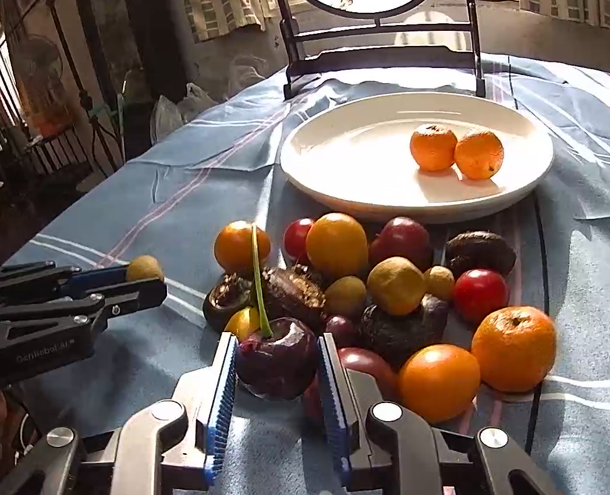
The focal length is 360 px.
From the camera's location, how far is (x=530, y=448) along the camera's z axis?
0.381 feet

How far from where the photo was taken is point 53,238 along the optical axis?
1.193 ft

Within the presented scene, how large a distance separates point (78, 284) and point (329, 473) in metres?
0.181

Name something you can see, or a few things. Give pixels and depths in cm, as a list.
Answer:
- dark cherry [276, 358]: 11.9 cm

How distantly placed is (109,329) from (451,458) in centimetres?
22.8

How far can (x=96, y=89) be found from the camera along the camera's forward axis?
1722mm

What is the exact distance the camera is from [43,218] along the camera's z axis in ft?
7.443

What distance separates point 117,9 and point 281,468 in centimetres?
194.9

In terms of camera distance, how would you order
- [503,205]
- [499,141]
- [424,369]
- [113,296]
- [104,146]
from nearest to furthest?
[424,369], [113,296], [503,205], [499,141], [104,146]

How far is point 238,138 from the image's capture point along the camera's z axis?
0.480m

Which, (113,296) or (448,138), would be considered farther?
(448,138)

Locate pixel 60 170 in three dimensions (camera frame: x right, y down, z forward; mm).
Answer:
(-2137, -695, 2579)

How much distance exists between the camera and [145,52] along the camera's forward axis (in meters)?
1.419

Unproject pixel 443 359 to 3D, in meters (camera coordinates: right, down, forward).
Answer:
(0.059, 0.046, 0.138)

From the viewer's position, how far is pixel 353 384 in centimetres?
9.3

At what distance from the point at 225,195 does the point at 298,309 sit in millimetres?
222

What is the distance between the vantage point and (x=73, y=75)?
1717mm

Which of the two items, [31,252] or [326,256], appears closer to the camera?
[326,256]
